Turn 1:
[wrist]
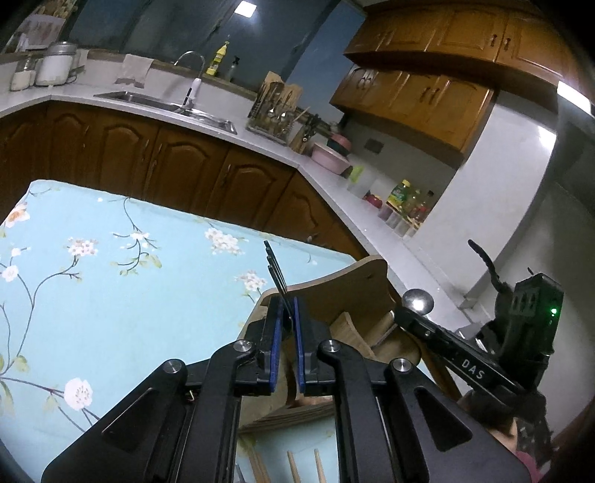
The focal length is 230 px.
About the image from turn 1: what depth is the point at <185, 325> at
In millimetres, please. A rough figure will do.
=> From the lens, the point at <185, 325> is about 233 mm away.
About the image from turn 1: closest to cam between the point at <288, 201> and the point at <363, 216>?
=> Of the point at <363, 216> and the point at <288, 201>, the one nearer the lens is the point at <363, 216>.
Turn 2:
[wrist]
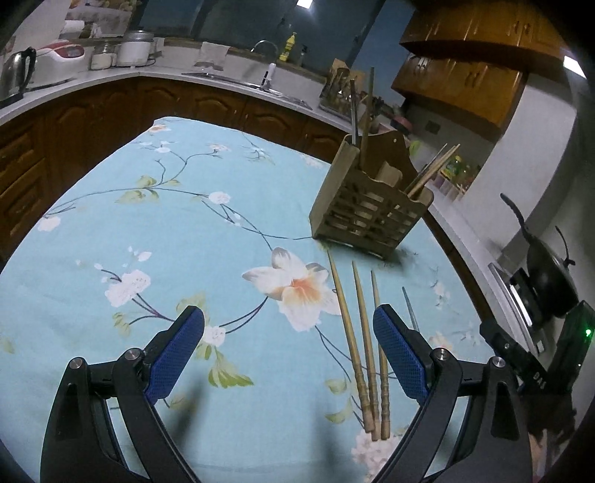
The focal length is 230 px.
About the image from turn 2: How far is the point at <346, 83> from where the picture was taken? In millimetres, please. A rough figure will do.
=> Relative to the camera, the point at <346, 83> sits at a depth of 1266 mm.
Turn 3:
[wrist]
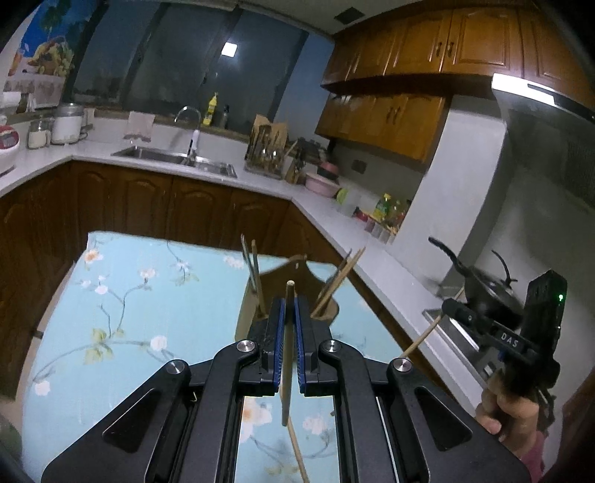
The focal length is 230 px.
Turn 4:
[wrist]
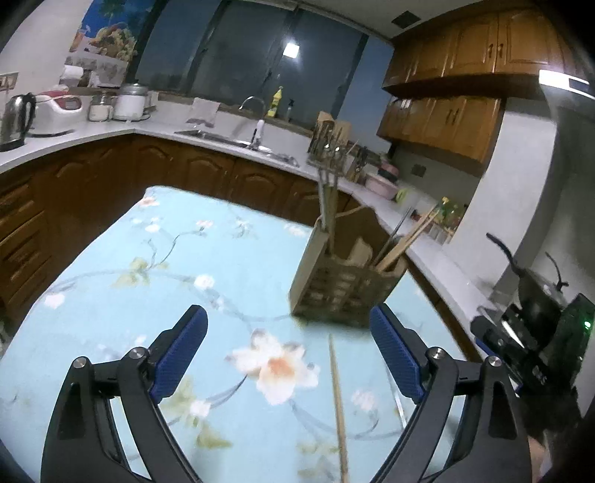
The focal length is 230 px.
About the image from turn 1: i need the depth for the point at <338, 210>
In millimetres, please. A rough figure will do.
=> The estimated depth of the point at <338, 210> from the camera is 790 mm.
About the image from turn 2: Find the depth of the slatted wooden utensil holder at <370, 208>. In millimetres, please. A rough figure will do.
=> The slatted wooden utensil holder at <370, 208> is at a depth of 295 mm.
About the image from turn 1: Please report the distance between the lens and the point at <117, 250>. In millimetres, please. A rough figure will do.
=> From where the picture was taken, the point at <117, 250> is about 252 mm away.
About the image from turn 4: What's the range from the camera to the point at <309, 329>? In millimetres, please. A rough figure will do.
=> By my estimate, the point at <309, 329> is 330 mm from the camera.
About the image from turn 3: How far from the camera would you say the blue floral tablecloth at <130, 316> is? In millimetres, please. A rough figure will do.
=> In camera coordinates, the blue floral tablecloth at <130, 316> has a depth of 334 mm.
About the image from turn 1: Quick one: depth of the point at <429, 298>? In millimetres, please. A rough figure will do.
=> Along the camera's viewing axis, the point at <429, 298> is 190 mm out.
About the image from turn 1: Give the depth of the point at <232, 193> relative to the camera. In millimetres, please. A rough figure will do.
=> The point at <232, 193> sits 1142 mm from the camera.
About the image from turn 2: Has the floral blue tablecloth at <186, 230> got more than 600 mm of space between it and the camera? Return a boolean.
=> false
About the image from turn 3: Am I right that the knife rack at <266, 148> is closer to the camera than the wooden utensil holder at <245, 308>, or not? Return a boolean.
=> false
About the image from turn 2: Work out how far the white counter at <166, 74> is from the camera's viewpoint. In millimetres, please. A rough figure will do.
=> The estimated depth of the white counter at <166, 74> from the camera is 896 mm.
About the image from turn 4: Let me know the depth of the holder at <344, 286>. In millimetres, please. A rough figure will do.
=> By my estimate, the holder at <344, 286> is 322 mm from the camera.
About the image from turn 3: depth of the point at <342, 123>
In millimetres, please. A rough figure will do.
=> The depth of the point at <342, 123> is 1463 mm.
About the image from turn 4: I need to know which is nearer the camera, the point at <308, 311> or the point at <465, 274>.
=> Between the point at <308, 311> and the point at <465, 274>, the one more in the foreground is the point at <308, 311>.
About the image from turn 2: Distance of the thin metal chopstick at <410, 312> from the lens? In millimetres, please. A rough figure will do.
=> The thin metal chopstick at <410, 312> lies at roughly 285 mm from the camera.
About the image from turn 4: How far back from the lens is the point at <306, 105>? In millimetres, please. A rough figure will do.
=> The camera sees the point at <306, 105> at a depth of 1683 mm.
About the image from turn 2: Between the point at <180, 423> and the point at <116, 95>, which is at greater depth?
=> Of the point at <180, 423> and the point at <116, 95>, the one with the larger depth is the point at <116, 95>.
